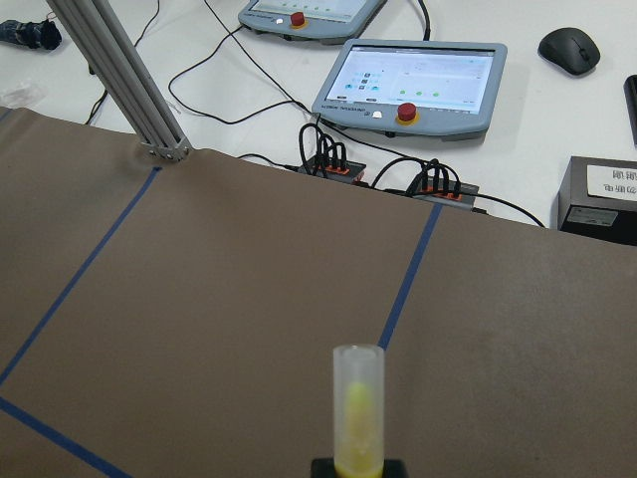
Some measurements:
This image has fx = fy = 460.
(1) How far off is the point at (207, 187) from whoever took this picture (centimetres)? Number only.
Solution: 63.7
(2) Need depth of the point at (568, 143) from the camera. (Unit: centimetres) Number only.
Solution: 68.8
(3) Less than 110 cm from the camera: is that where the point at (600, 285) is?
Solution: Yes
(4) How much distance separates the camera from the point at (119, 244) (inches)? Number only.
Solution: 24.0
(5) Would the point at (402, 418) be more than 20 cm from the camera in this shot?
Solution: Yes
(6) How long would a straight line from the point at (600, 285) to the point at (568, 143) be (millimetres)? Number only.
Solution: 313
